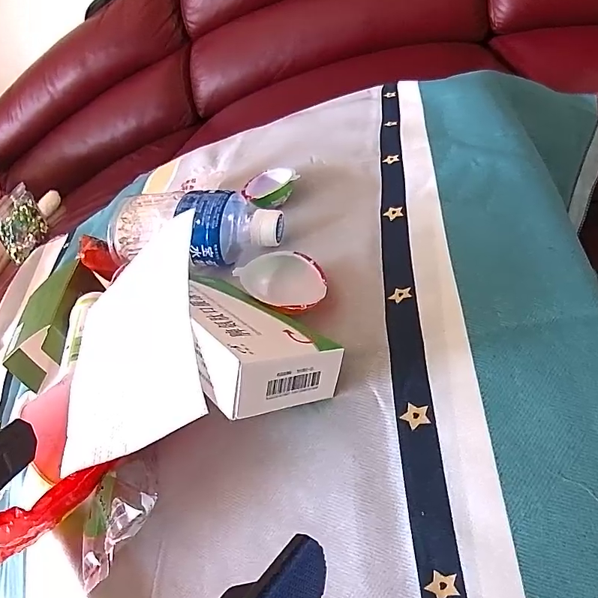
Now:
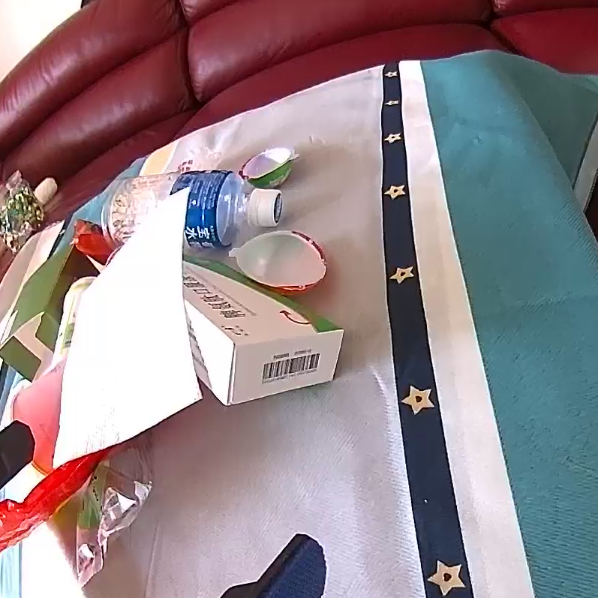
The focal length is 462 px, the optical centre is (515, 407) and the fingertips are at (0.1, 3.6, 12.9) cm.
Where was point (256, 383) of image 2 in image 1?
[261, 399]
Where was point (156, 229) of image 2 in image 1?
[162, 249]
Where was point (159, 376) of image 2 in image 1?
[165, 390]
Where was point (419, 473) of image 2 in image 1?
[417, 487]
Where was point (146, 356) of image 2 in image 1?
[153, 371]
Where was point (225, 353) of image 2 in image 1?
[230, 370]
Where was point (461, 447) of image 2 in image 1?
[457, 462]
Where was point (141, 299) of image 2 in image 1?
[148, 316]
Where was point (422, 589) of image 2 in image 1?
out of view
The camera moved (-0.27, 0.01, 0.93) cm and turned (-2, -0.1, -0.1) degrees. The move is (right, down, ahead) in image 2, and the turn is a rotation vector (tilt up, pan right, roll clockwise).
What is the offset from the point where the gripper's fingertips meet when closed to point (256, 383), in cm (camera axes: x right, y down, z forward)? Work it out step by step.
Match in image 1: (261, 399)
Lens distortion: too large to triangulate
Depth by eye ≈ 18.5 cm
Right of the camera ≈ -11.7 cm
Down from the camera ≈ -1.1 cm
Offset = (right, down, depth) - fingertips = (-11.7, -1.1, 18.5) - (0.1, 3.6, 12.9) = (-11.8, -4.7, 5.6) cm
Between the fingers? no
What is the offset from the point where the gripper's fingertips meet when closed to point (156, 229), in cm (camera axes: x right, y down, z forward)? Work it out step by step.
Match in image 1: (162, 249)
Lens distortion: too large to triangulate
Depth by eye ≈ 18.8 cm
Right of the camera ≈ -20.4 cm
Down from the camera ≈ -10.1 cm
Offset = (right, down, depth) - fingertips = (-20.4, -10.1, 18.8) - (0.1, 3.6, 12.9) = (-20.5, -13.7, 5.9) cm
Between the fingers? no
